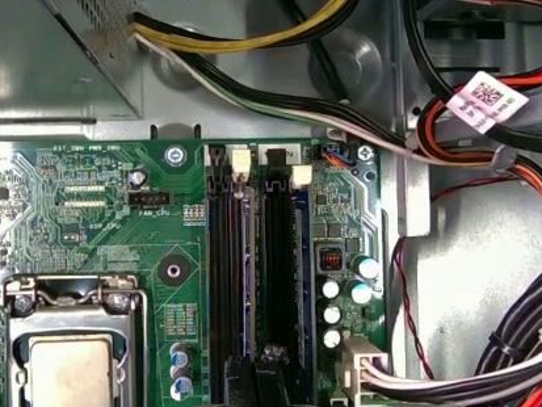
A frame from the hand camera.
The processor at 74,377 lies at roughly 7.3 in from the camera.
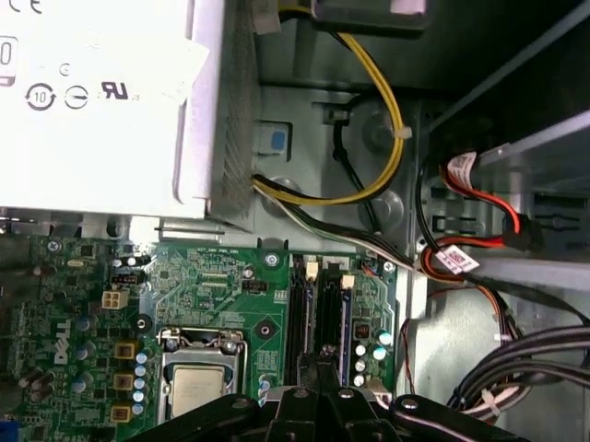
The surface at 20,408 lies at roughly 8.5 in from the camera.
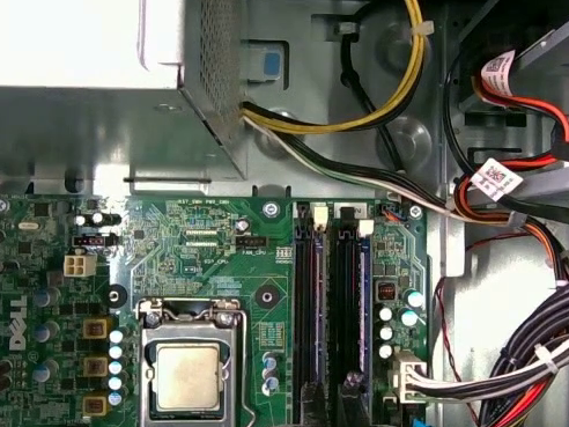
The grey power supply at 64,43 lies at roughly 3.5 in from the camera.
